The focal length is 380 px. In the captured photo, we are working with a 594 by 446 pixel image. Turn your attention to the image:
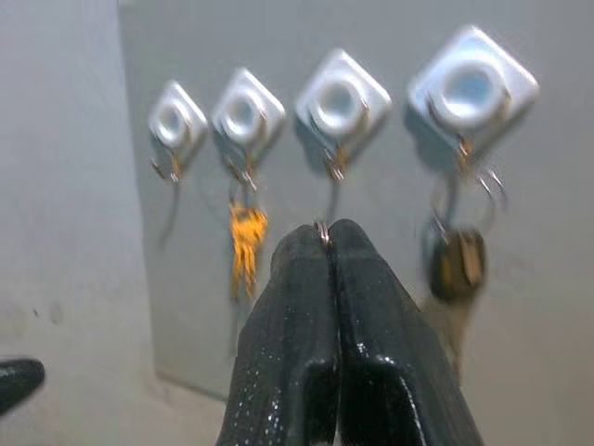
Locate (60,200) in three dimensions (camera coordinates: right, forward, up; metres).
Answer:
(-0.220, 0.358, 0.016)

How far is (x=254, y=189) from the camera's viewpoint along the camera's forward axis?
0.237 metres

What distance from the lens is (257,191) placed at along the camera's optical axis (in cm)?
23.7

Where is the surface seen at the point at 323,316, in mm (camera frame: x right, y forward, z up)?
(5, 63, -17)

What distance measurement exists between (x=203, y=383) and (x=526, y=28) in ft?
0.969

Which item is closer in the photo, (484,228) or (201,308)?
(484,228)

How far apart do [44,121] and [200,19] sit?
210 millimetres

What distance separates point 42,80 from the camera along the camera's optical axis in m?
0.344

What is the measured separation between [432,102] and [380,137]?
30 mm

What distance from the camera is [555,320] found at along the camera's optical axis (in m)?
0.168

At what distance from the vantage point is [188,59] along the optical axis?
24.9cm

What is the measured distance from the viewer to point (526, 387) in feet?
0.583

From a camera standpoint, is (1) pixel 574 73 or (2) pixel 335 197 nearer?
(1) pixel 574 73

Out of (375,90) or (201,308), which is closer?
(375,90)

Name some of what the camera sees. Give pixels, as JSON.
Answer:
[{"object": "small key ring", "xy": [321, 229]}]

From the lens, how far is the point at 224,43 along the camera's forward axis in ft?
0.765

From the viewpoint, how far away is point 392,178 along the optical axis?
19.5 cm

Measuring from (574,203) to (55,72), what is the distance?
389 mm
